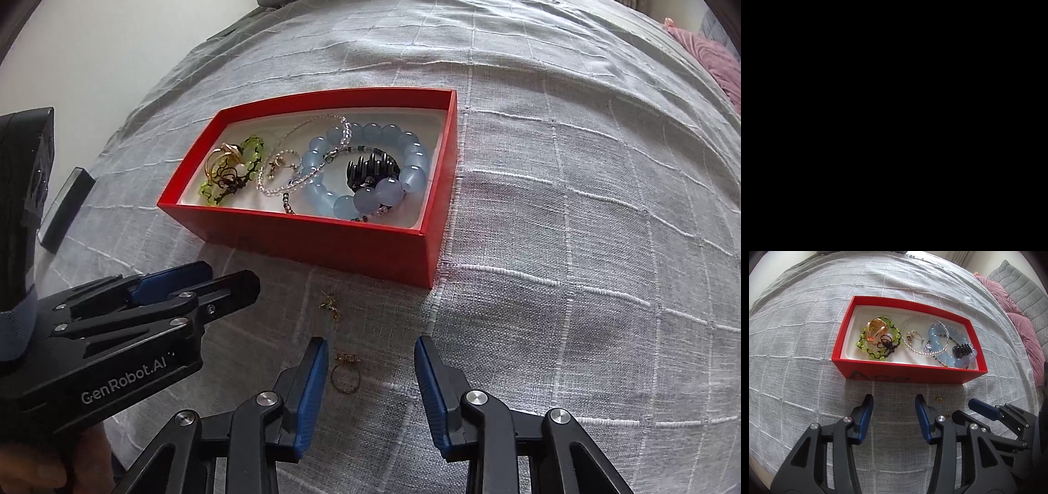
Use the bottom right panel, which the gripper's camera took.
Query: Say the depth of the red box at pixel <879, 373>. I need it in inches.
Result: Around 4.5 in.
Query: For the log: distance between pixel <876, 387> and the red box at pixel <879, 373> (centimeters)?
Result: It comes to 3.2 cm.
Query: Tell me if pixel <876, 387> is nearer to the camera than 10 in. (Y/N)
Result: Y.
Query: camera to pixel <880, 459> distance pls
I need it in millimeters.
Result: Around 107 mm.
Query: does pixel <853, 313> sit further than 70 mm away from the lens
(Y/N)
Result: Y.
